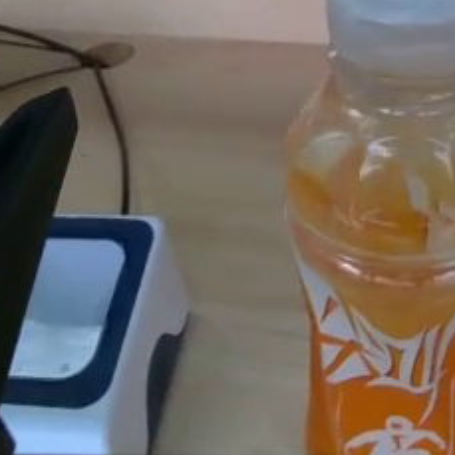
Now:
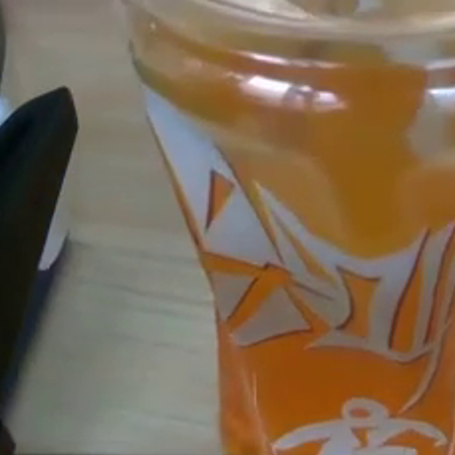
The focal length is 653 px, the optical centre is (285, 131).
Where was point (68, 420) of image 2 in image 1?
[196, 441]
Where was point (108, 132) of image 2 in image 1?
[210, 230]
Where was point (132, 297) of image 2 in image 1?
[235, 356]
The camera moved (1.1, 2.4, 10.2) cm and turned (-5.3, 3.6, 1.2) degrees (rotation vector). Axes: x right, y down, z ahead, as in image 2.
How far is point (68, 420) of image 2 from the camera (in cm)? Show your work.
Match in image 1: (196, 441)
Lens distortion: small
With the camera's turn undone = (196, 441) rotated by (5.3, -3.6, -1.2) degrees = (164, 375)
Disparity in x = 164 - 68 = 96 px
Pixels from centre = 164 - 285 = -121 px
Depth = (focal length × move right - pixels from centre × move ahead) / disparity = (653 × 1.1 - (-121) × 10.2) / 96 = (718.3 - (-1234.2)) / 96 = 1952.5 / 96 = 20.3 cm
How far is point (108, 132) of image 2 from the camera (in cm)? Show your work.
Match in image 1: (210, 230)
Lens distortion: small
With the camera's turn undone = (210, 230) rotated by (5.3, -3.6, -1.2) degrees = (170, 171)
Disparity in x = 170 - 108 = 62 px
Pixels from centre = 170 - 285 = -115 px
Depth = (focal length × move right - pixels from centre × move ahead) / disparity = (653 × 1.1 - (-115) × 10.2) / 62 = (718.3 - (-1173)) / 62 = 1891.3 / 62 = 30.5 cm
